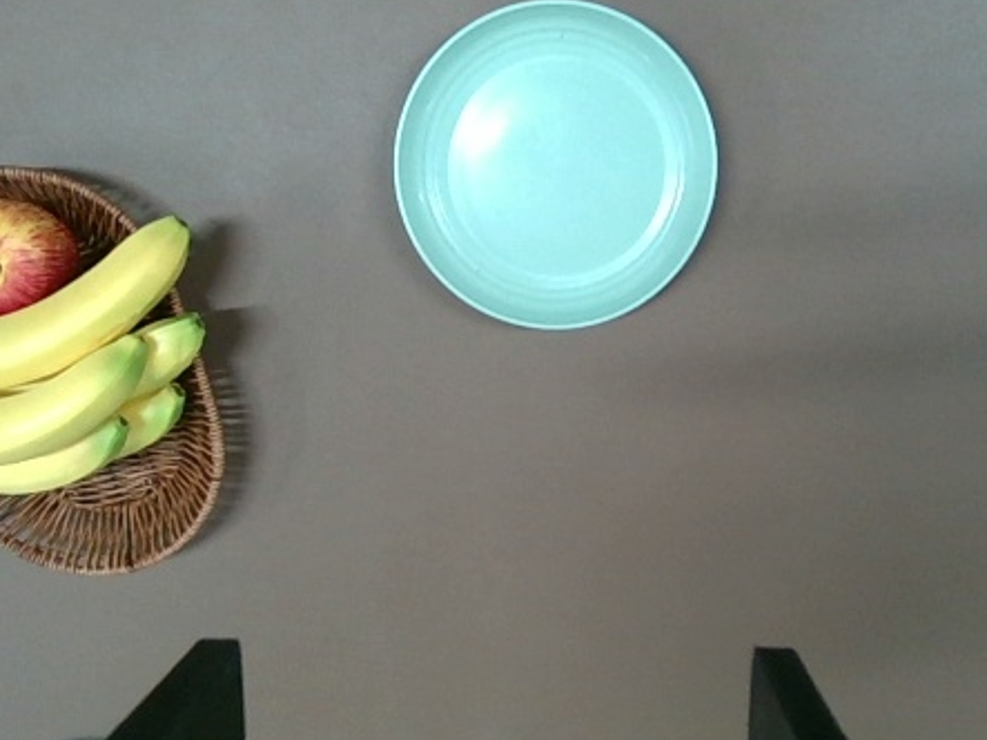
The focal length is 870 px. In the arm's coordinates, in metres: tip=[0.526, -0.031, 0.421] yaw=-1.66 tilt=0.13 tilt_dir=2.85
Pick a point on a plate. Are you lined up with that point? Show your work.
Plate: pixel (558, 159)
Going straight down, the gripper lands at: (553, 329)
Error right in the picture ≈ 0.006 m
Error up in the picture ≈ 0.111 m
Picture right, in the arm's axes = (cos(yaw), sin(yaw)) = (cos(-1.66), sin(-1.66)) = (-0.089, -0.996)
Picture up, in the arm's axes = (-sin(yaw), cos(yaw)) = (0.996, -0.089)
Move = error right * picture right + error up * picture up = 0.006 * (-0.089, -0.996) + 0.111 * (0.996, -0.089) = (0.110, -0.016) m
Target = tip + move = (0.526, -0.031) + (0.110, -0.016) = (0.636, -0.047) m
Length of the move = sqrt(0.110^2 + (-0.016)^2) = 0.111 m
Lined up (within 0.02 m)? 0.111 >= 0.02, so no
